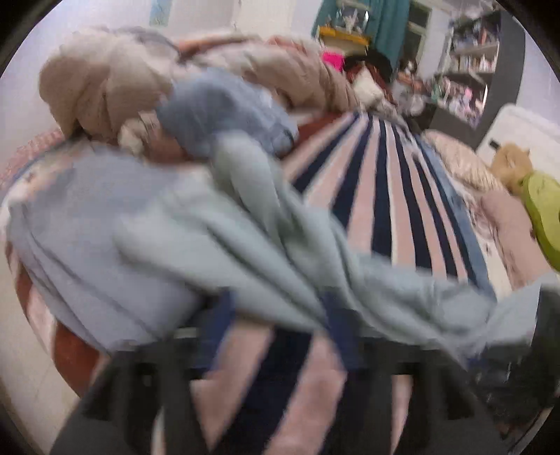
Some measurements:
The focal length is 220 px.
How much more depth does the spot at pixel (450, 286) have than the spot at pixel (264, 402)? About 8.2 centimeters
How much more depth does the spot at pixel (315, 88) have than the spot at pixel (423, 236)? About 32.4 centimeters
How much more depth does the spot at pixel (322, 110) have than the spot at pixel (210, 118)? About 50.3 centimeters
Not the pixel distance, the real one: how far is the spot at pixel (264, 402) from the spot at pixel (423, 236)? About 33.0 centimeters
